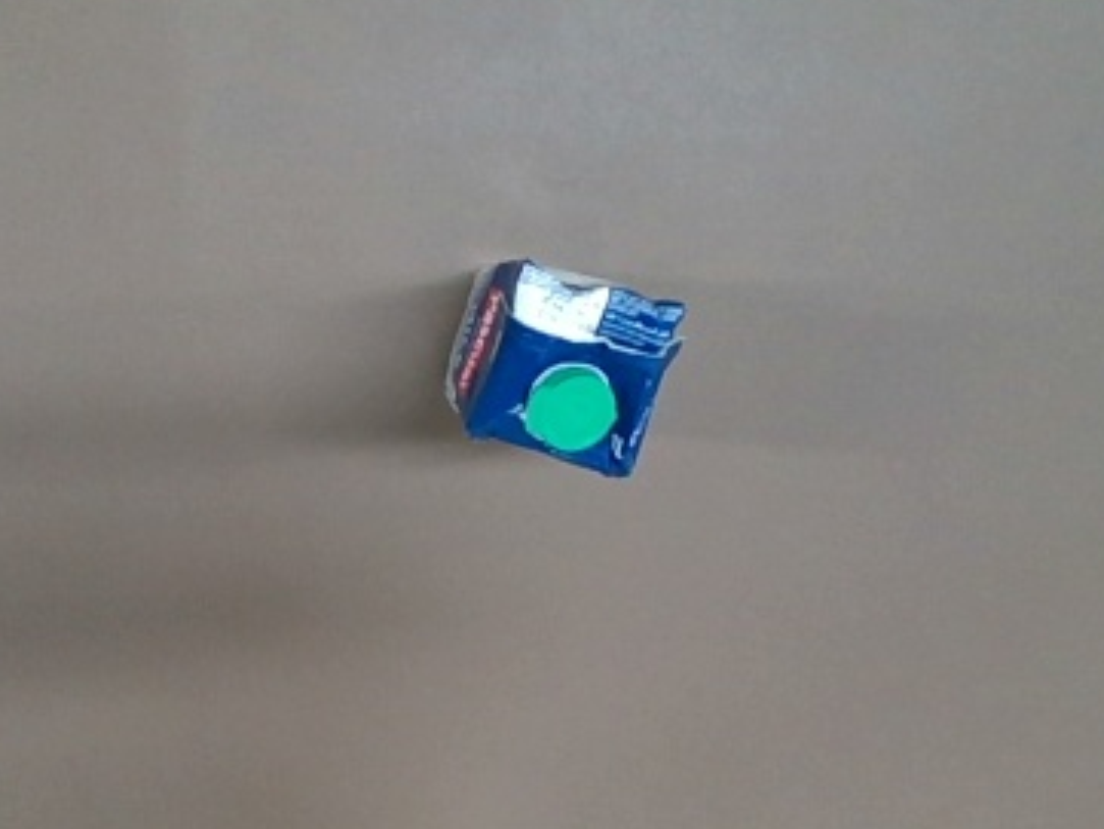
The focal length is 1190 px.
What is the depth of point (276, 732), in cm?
68.4
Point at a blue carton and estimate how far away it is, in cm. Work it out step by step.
Pixel: (558, 362)
Edges: (538, 448), (586, 280)
Size in pixels = √((586 − 538)² + (448 − 280)²) = 175 px
Physical size ≈ 6.3 cm
Distance = focal length × physical size ÷ size in pixels = 1190 × 6.3 ÷ 175 = 42.8 cm
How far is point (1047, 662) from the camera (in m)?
0.673
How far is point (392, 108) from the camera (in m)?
0.602
